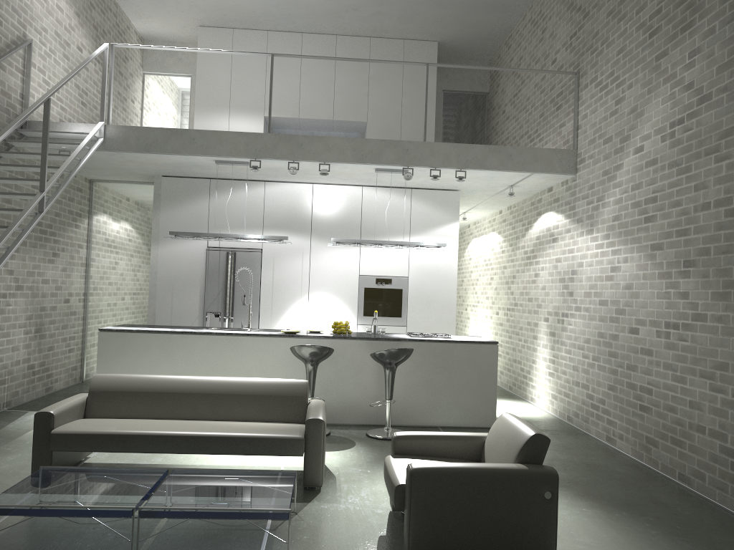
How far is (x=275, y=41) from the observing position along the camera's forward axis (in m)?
11.1

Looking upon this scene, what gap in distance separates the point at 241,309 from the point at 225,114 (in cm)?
400

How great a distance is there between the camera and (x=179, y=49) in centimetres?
742

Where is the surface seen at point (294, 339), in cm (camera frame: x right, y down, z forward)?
(-80, 71, 701)

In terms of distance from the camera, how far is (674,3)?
5.60m

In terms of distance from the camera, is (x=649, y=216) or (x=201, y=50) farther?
(x=201, y=50)

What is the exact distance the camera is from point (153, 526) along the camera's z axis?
3871 millimetres

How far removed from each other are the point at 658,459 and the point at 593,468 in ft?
1.84

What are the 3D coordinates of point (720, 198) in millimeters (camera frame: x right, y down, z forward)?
(2688, -580, 4831)

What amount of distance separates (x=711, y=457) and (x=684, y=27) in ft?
11.6

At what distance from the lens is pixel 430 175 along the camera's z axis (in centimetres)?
758

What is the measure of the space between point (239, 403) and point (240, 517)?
73.3 inches

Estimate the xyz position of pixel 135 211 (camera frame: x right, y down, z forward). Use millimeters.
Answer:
(-3441, -941, 9434)

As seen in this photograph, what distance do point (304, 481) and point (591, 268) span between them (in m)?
4.18

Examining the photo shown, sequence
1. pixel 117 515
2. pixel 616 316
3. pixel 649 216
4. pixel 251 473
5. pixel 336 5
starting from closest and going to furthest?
pixel 117 515 < pixel 251 473 < pixel 649 216 < pixel 616 316 < pixel 336 5

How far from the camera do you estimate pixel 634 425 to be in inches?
237

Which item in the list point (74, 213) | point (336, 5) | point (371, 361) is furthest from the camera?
point (336, 5)

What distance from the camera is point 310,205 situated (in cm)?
896

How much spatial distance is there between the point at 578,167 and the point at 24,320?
6.83m

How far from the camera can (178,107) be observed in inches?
466

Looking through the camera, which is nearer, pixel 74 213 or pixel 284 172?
pixel 284 172

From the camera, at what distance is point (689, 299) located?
5186mm

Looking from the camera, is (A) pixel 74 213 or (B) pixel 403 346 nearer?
(B) pixel 403 346
